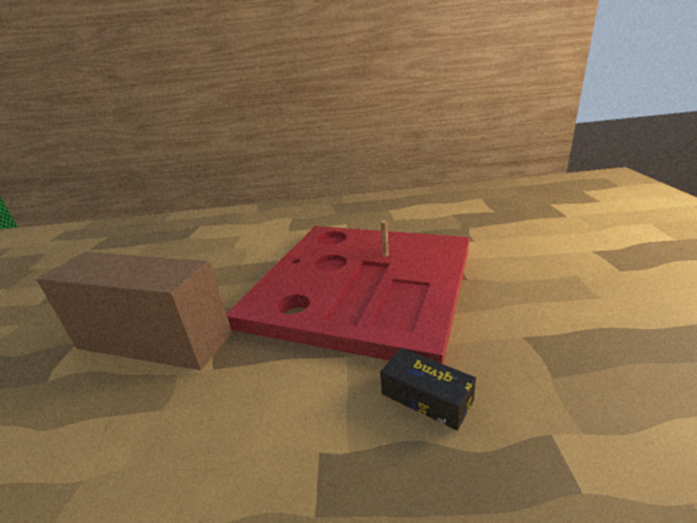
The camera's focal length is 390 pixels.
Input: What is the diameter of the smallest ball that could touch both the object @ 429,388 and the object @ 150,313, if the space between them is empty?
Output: around 16.4 centimeters
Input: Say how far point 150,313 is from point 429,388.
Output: around 23.5 centimeters
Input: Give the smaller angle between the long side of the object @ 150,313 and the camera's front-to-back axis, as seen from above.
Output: around 70 degrees
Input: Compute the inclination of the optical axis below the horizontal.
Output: around 29 degrees
